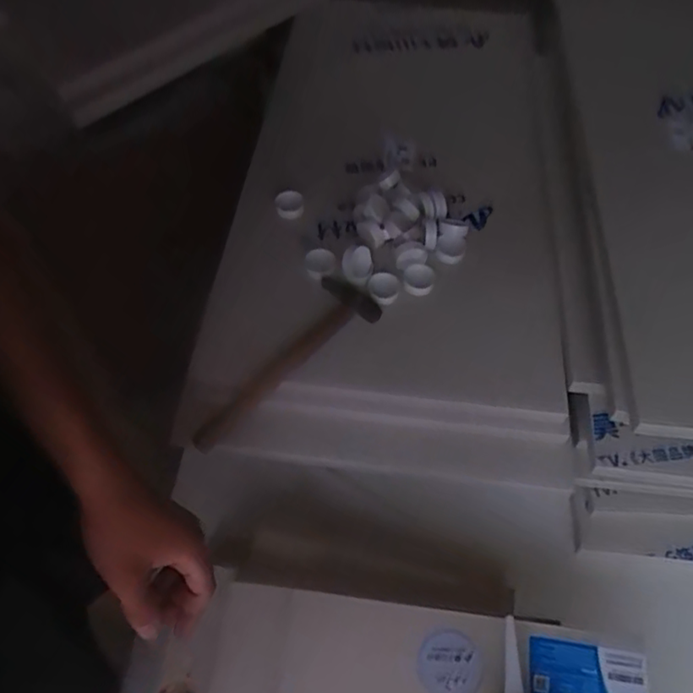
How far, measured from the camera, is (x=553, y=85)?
698 millimetres

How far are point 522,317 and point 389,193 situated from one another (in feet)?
0.704

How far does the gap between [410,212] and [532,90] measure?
18.5 centimetres

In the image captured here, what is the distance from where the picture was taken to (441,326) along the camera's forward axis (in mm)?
803

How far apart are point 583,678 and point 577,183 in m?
0.486

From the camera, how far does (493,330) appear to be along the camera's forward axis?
769mm

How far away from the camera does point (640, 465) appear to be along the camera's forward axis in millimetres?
604

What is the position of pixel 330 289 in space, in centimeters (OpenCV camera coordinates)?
(-1.7, -6.1, 67.6)

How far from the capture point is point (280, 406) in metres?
0.647

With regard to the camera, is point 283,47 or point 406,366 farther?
point 283,47

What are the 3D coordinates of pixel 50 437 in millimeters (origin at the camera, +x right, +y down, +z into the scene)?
(-206, 63, 435)

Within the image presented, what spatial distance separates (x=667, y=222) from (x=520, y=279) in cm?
29.3

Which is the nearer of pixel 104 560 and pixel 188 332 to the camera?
pixel 104 560

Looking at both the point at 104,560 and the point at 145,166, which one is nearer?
the point at 104,560

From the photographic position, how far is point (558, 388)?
0.721 metres

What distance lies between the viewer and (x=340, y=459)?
2.107 ft

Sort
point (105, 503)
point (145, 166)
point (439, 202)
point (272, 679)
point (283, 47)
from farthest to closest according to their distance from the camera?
point (283, 47) → point (145, 166) → point (439, 202) → point (272, 679) → point (105, 503)

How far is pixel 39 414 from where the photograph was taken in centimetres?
43.0

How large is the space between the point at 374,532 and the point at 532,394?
249mm

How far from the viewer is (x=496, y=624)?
553mm

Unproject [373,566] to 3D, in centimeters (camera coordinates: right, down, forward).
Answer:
(2.8, 23.1, 65.7)

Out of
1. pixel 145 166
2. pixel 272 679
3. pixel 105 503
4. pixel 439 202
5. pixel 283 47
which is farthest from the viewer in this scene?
pixel 283 47

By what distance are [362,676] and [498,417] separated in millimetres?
269
